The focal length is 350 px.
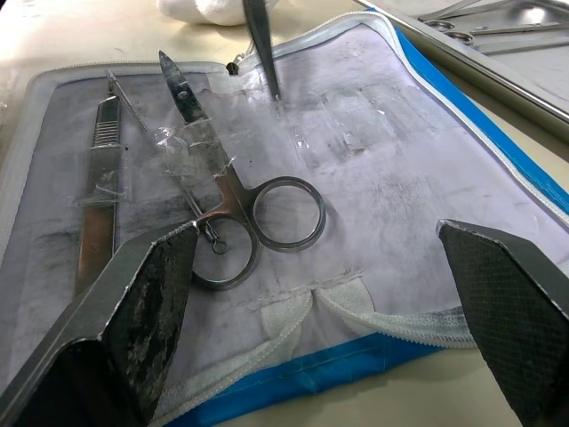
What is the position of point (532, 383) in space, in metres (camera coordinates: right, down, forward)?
(0.044, 0.031, 0.061)

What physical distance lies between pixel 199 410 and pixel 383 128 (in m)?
0.11

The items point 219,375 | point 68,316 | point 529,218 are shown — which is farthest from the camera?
point 529,218

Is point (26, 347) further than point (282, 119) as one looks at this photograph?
No

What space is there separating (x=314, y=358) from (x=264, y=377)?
0.041 ft

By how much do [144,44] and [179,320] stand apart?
0.18 meters

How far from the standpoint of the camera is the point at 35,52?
19.9cm

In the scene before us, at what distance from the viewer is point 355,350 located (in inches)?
3.29

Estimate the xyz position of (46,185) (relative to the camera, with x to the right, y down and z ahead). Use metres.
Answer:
(-0.077, -0.008, 0.112)

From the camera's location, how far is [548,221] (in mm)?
103

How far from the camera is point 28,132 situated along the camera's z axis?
13.0cm

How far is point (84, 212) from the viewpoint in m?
0.11

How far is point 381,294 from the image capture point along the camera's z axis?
0.09 meters

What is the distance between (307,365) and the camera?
3.22 inches

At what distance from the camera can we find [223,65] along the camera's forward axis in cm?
17.5

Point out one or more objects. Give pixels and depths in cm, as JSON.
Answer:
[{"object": "flat ridged handle", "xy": [93, 204], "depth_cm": 10.9}]

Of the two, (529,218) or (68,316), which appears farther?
(529,218)
